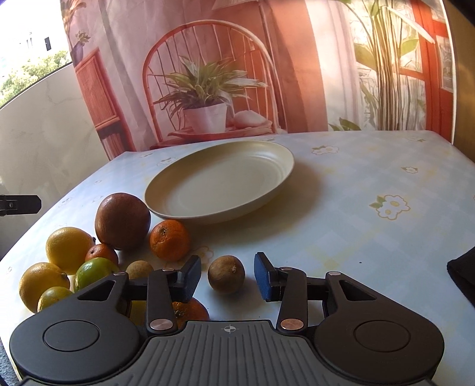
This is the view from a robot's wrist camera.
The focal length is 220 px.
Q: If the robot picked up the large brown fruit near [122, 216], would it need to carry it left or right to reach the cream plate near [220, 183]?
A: right
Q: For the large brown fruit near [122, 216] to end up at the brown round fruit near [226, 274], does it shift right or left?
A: right
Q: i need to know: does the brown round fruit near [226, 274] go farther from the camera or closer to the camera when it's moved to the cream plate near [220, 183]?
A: farther
